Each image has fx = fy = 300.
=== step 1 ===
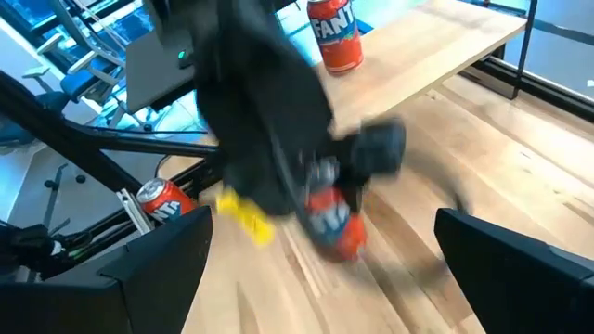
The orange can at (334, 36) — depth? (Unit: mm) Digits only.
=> 441
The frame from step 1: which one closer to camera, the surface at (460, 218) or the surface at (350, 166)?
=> surface at (460, 218)
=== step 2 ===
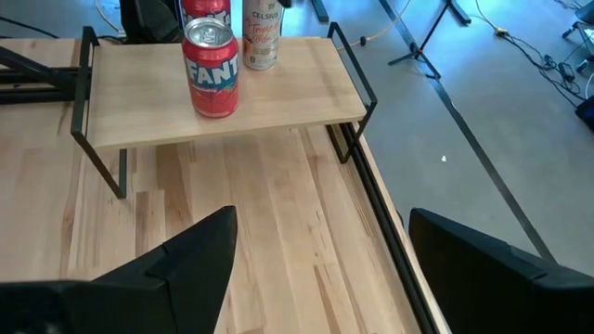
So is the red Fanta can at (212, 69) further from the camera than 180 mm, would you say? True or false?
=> True
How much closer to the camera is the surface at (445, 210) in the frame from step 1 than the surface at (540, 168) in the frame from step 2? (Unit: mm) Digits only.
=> 1813
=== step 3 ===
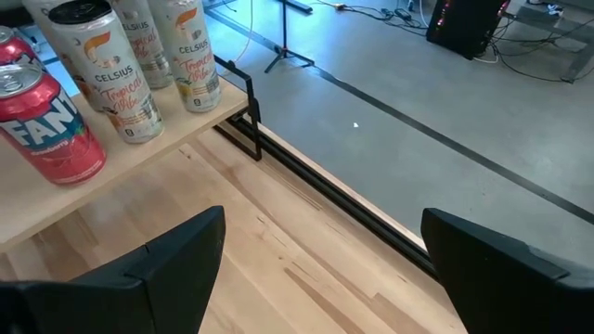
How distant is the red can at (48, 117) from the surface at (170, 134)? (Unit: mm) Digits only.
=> 139
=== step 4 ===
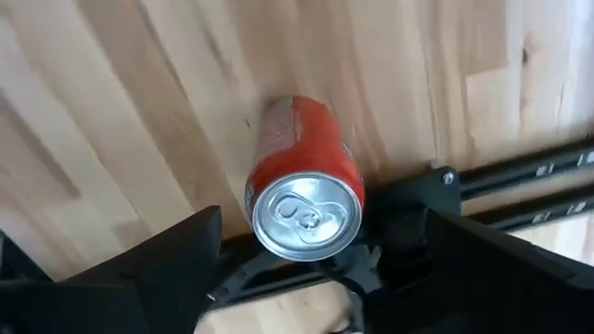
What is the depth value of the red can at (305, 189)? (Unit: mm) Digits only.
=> 142
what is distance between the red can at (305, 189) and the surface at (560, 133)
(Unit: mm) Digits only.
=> 270
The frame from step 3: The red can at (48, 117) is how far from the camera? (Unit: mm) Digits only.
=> 273
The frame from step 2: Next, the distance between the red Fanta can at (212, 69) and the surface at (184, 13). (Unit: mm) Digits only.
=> 108
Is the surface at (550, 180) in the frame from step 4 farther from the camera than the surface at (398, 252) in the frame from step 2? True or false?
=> False
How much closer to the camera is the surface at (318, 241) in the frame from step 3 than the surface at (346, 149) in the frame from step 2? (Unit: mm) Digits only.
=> 163
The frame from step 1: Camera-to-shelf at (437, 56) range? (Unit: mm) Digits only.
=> 448
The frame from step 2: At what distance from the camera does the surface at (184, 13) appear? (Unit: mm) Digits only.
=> 393
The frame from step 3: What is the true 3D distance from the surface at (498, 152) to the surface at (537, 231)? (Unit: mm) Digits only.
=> 531
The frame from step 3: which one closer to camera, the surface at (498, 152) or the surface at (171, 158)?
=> surface at (171, 158)
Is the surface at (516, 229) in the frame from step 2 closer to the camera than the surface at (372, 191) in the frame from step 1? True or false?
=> False
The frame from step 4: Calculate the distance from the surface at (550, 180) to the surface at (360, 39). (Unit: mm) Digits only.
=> 229
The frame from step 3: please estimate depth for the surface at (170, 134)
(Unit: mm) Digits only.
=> 400
